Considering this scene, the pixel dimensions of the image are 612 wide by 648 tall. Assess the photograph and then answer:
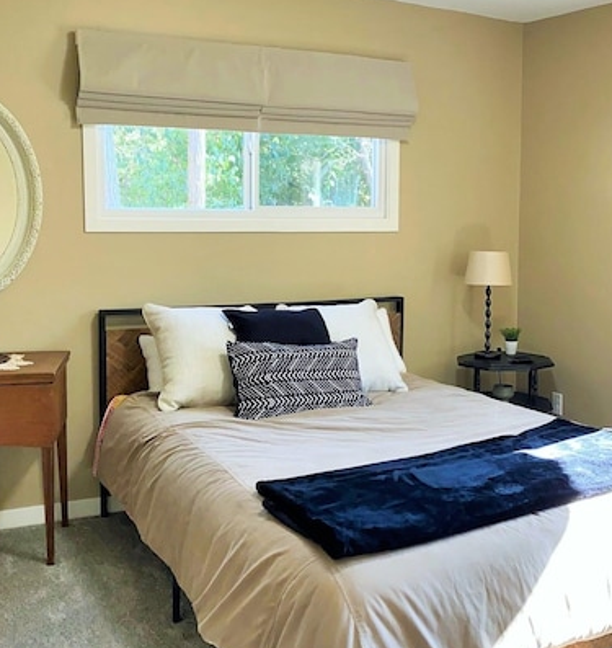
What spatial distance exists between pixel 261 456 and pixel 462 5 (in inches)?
108

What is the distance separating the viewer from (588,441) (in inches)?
116

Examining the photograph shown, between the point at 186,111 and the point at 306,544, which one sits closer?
the point at 306,544

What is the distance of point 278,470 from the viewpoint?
2791mm

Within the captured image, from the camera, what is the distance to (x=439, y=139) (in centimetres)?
464

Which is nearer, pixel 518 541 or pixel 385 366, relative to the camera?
pixel 518 541

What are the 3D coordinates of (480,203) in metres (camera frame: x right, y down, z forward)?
(0.97, -0.67, 4.81)

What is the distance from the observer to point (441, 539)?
2.21 m

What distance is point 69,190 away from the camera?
12.7 ft

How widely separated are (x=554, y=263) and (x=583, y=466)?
2.25 m

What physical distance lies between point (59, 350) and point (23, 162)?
2.64 feet

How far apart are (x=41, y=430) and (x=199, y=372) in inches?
25.0

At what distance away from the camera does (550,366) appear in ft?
15.1

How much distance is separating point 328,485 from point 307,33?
8.23ft

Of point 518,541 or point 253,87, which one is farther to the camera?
point 253,87

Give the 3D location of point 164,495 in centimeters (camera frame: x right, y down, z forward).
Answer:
(-46, 56, 294)

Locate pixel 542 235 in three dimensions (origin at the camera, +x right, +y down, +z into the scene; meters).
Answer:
(1.31, -0.49, 4.79)

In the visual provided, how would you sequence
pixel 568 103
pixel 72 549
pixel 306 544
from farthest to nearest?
1. pixel 568 103
2. pixel 72 549
3. pixel 306 544

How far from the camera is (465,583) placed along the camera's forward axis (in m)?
2.13

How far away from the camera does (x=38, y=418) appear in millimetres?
3418

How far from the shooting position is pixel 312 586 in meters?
2.06

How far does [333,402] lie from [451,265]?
150 cm

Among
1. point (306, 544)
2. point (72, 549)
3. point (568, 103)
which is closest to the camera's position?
point (306, 544)
